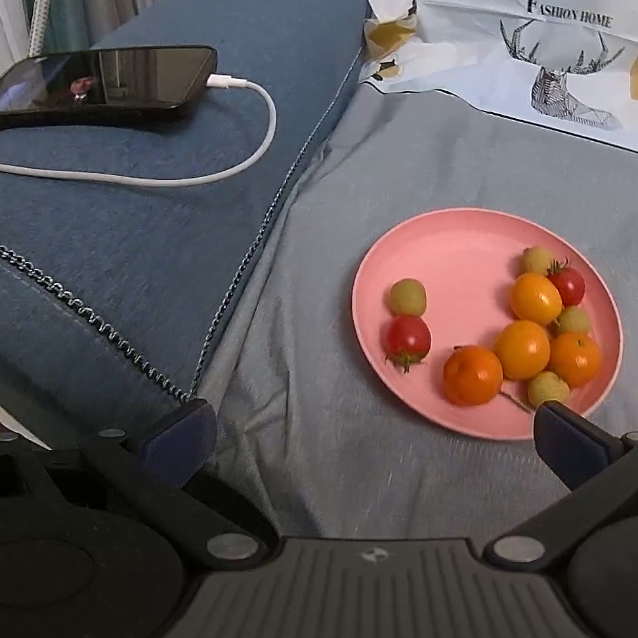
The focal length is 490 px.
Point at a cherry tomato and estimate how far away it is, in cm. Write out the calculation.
Location: (407, 338)
Endpoints: (391, 360), (422, 321)
Size in pixels = √((422 − 391)² + (360 − 321)²) = 50 px
Real size ≈ 3.3 cm
Distance from the camera = focal length × real size ÷ size in pixels = 490 × 3.3 ÷ 50 = 32.3 cm
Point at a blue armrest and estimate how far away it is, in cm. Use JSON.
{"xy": [86, 302], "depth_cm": 19.1}
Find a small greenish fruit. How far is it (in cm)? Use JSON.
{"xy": [407, 299], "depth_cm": 33.7}
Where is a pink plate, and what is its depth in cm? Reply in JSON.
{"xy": [465, 255], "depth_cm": 38.4}
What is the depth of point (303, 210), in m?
0.393
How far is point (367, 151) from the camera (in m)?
0.456
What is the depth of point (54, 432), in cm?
22.5
